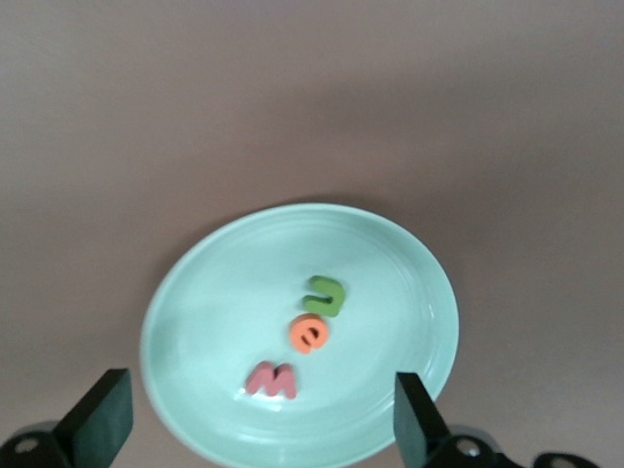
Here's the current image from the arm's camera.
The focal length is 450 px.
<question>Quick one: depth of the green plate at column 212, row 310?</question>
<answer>Estimated at 11 inches.</answer>
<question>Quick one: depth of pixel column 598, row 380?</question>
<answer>Estimated at 14 inches.</answer>
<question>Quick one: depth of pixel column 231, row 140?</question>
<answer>Estimated at 10 inches.</answer>
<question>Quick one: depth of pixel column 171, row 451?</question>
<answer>Estimated at 13 inches.</answer>
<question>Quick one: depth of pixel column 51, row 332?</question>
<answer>Estimated at 11 inches.</answer>
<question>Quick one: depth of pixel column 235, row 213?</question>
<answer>Estimated at 11 inches.</answer>
